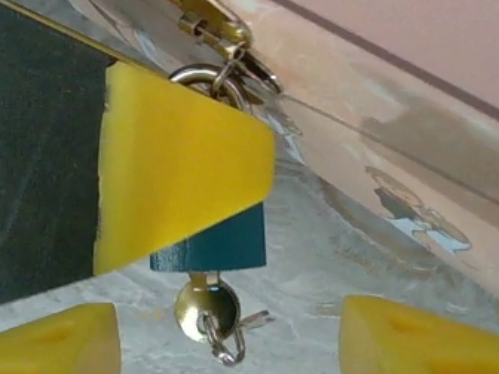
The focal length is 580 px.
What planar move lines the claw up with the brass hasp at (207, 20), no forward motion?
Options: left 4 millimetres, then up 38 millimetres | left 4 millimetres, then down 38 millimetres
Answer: left 4 millimetres, then up 38 millimetres
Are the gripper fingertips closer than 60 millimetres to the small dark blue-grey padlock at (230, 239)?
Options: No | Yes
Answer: Yes
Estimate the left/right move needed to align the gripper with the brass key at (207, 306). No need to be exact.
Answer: left 4 millimetres
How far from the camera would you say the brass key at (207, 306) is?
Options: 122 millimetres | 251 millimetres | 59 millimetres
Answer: 122 millimetres
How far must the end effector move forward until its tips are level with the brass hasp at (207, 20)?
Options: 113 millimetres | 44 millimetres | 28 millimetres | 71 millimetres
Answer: 44 millimetres
